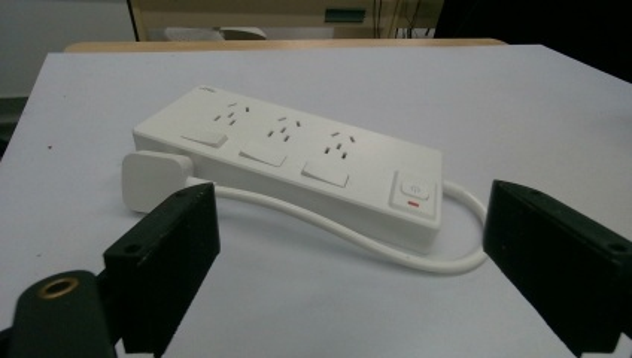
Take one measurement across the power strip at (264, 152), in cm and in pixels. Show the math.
Real size ≈ 21.0 cm
Edge pixels: (150, 118), (440, 205)
Apparent size = √((440 - 150)² + (205 - 118)²) = 303 px
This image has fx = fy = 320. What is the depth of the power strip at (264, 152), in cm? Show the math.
Depth = focal length · real size / apparent size = 320 · 21.0 / 303 = 22.2 cm
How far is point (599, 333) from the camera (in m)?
0.06
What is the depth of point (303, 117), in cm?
26.2
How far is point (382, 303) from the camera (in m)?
0.17
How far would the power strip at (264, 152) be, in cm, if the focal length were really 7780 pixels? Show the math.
Depth = focal length · real size / apparent size = 7780 · 21.0 / 303 = 539.2 cm
